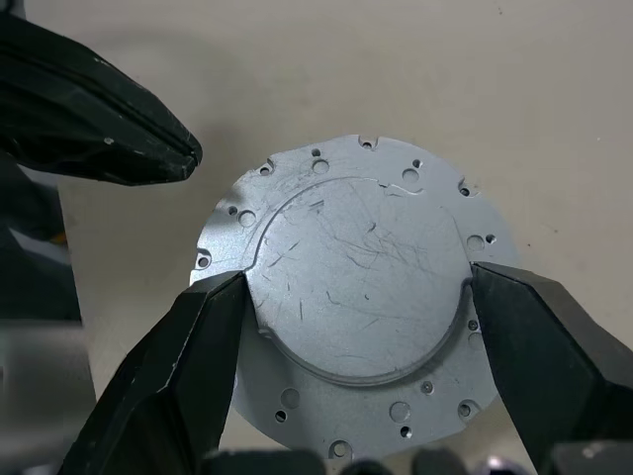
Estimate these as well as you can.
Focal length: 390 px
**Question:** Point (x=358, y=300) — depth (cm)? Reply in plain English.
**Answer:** 9.6cm from the camera.

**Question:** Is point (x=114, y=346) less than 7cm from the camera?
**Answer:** Nope.

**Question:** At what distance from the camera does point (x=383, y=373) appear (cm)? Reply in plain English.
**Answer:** Around 9.2cm.

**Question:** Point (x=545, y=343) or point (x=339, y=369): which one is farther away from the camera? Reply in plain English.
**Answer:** Point (x=339, y=369) is further.

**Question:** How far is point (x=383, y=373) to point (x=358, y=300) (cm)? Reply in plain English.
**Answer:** Best guess: 1.8cm.

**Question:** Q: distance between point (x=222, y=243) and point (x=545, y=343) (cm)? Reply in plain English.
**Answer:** It comes to 7.7cm.

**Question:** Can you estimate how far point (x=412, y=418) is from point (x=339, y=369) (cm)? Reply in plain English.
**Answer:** approx 2.1cm

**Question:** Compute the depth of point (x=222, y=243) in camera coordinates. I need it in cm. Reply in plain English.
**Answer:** 10.6cm or so.

